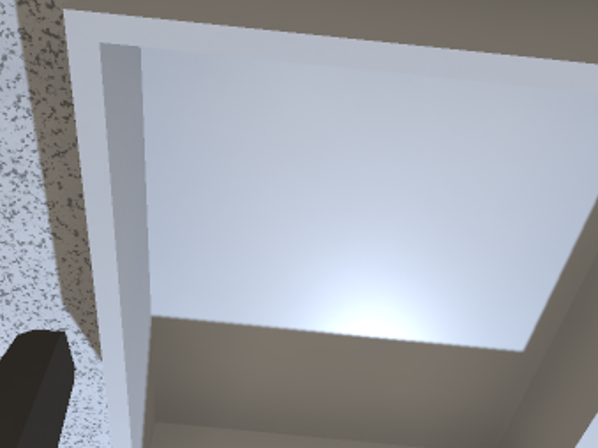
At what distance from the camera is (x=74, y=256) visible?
237 mm

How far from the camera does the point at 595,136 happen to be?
19.4 centimetres

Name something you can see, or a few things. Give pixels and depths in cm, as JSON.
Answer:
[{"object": "tray", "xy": [401, 223], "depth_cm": 21.8}]

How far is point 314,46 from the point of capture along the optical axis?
0.454 feet

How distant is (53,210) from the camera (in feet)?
0.732

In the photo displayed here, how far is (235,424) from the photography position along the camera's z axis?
0.962 feet

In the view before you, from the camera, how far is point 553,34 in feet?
0.479

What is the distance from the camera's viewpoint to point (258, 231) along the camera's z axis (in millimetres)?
222

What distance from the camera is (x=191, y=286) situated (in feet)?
0.786
